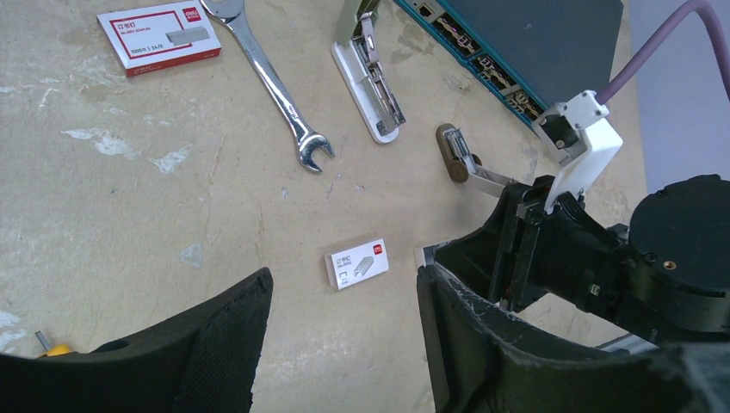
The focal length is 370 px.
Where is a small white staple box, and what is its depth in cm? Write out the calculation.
Position in the image: (160, 36)
Edge pixels: (113, 45), (210, 23)
Apparent size = sqrt((210 - 113)^2 + (45 - 23)^2) = 99 px
Actual size: about 6.6 cm
Depth = focal length * actual size / apparent size = 370 * 6.6 / 99 = 24.7 cm
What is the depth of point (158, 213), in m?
0.259
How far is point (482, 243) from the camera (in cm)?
30.2
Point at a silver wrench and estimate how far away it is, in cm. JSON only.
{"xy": [310, 142], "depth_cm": 32.1}
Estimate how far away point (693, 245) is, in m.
0.160
